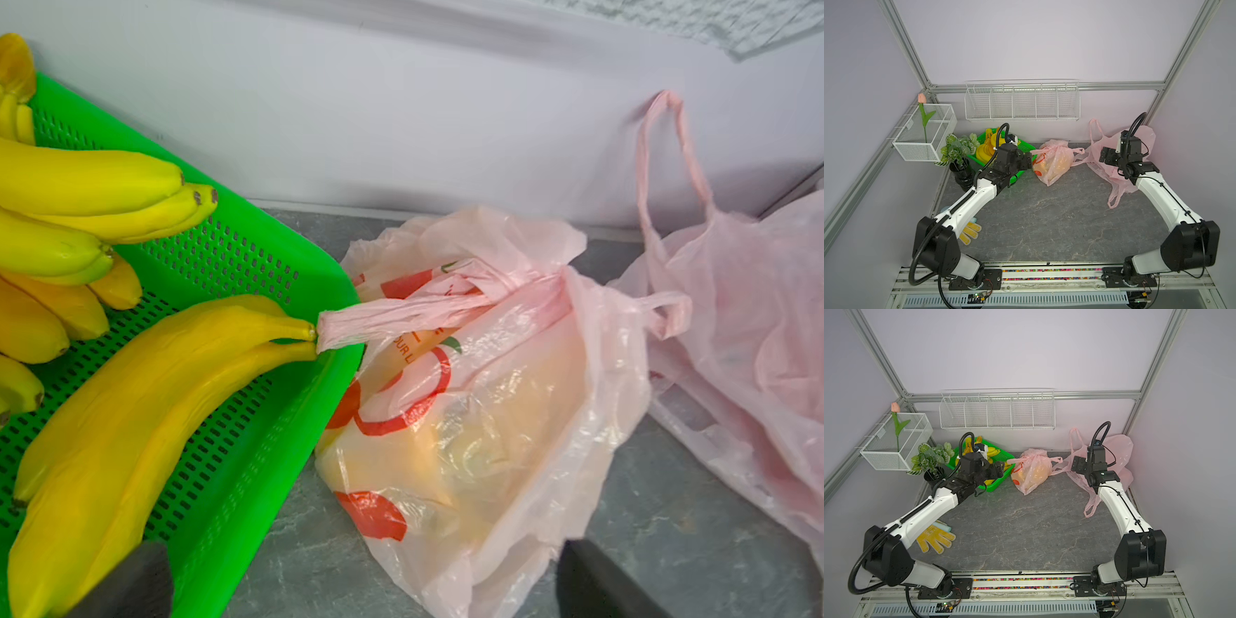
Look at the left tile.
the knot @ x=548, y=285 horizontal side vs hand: right
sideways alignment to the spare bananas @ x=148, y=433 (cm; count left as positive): +12
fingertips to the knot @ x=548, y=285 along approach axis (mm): 200
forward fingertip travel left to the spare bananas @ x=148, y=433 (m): 0.15
